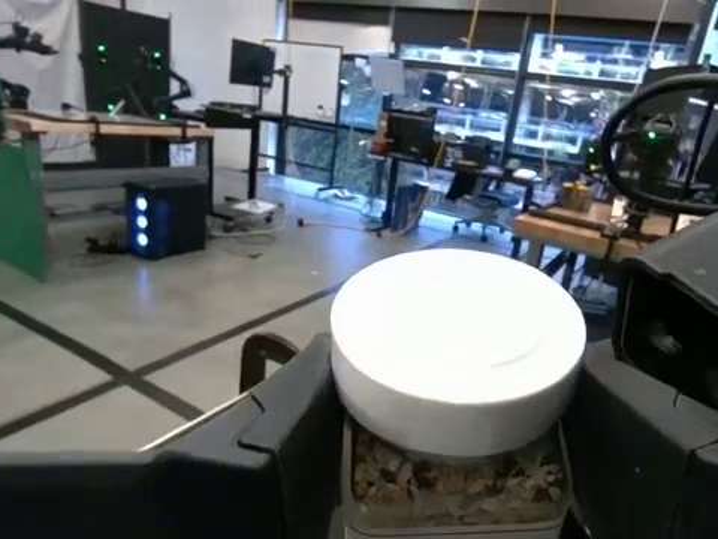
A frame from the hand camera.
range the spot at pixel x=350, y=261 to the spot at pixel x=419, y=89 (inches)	67.6
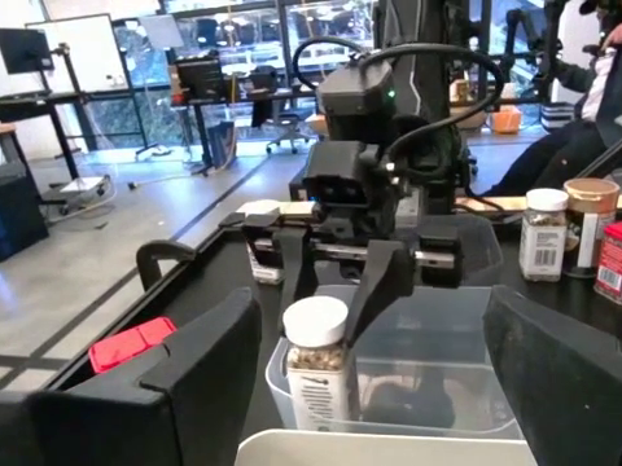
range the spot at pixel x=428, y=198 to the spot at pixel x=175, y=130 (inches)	178.1
